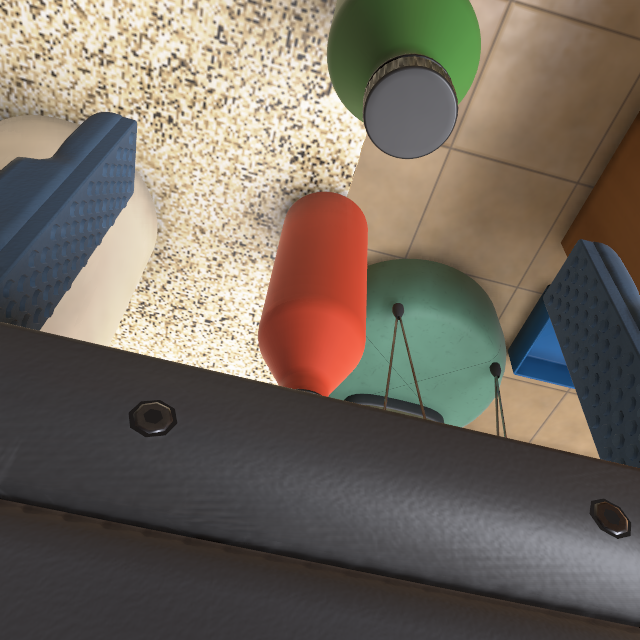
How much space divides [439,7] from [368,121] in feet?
0.222

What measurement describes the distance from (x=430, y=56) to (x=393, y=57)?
2.2cm

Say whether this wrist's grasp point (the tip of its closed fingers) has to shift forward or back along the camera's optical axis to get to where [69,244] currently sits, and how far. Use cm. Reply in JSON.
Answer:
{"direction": "back", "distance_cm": 3.9}

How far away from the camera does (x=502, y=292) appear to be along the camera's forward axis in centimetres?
162.3

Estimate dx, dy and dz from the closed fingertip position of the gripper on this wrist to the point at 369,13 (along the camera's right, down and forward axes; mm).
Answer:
(11, -99, 93)

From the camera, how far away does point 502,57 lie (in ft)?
4.095

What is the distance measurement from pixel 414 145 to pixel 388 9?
0.211 ft

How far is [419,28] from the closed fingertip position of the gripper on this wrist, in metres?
0.124

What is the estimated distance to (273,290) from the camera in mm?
387

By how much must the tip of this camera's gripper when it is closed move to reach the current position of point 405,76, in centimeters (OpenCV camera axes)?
(2.0, -5.7, 5.4)

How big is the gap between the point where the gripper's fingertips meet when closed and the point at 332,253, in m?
0.253

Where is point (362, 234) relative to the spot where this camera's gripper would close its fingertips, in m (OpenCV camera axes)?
(0.023, -0.039, 0.302)

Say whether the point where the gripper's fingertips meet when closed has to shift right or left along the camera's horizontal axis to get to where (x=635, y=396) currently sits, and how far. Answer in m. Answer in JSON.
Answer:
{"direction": "right", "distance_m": 0.051}

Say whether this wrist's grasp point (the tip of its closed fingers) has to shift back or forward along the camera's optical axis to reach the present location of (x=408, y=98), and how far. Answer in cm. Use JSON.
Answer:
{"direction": "forward", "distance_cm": 5.8}

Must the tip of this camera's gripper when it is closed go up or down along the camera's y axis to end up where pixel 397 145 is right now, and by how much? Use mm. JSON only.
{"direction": "up", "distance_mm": 38}

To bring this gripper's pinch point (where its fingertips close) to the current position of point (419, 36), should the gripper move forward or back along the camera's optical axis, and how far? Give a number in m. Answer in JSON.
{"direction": "forward", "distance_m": 0.081}

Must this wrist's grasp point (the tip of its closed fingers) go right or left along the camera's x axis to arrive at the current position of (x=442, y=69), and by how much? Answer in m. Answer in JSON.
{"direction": "right", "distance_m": 0.034}

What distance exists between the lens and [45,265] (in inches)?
4.09

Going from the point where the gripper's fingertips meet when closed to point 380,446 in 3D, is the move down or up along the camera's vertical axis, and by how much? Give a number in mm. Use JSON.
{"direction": "down", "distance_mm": 40}

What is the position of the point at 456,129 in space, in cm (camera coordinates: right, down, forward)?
(31.1, -43.4, 135.1)
